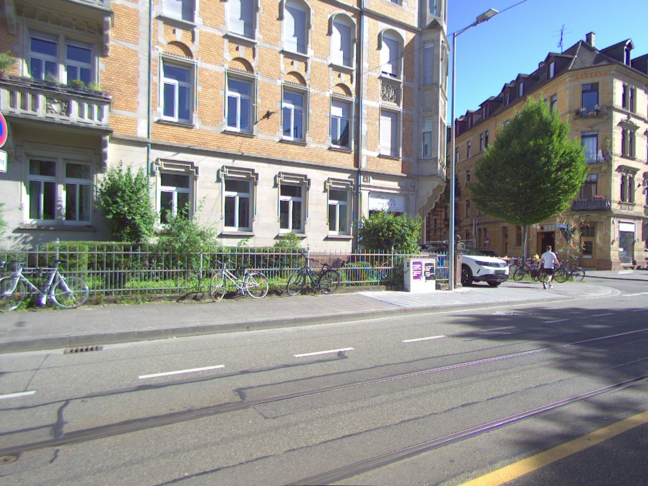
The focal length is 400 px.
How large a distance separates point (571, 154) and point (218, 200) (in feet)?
55.9

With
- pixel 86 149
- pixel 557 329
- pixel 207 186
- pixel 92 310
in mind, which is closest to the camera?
pixel 557 329

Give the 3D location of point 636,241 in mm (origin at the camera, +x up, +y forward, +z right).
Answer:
(132, 33376, 26547)

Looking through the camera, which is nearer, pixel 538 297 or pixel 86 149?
pixel 538 297

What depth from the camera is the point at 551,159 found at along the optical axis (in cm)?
1932

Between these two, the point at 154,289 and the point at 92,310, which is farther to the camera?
the point at 154,289

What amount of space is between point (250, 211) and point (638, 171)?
114ft

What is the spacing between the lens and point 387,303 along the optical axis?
10.1 metres

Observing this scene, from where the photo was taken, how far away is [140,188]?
14.6 metres

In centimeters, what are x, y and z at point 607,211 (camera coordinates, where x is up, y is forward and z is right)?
(242, 3104, 2237)

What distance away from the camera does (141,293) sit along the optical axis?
9375mm

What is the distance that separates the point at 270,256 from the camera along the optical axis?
13.9 metres

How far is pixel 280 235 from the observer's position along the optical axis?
1757cm

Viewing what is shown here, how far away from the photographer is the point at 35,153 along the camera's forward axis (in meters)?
13.4

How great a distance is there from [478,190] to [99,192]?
728 inches

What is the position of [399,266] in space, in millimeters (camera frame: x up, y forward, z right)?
(-769, 13413, 2568)

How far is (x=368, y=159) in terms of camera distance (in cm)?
1976

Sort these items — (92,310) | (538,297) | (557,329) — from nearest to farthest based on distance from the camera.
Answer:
1. (557,329)
2. (92,310)
3. (538,297)

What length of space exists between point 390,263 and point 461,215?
4024 centimetres

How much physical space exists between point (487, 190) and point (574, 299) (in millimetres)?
10279

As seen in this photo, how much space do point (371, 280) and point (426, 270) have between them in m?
1.99

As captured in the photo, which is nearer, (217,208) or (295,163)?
(217,208)

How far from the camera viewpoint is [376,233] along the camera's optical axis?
51.9ft
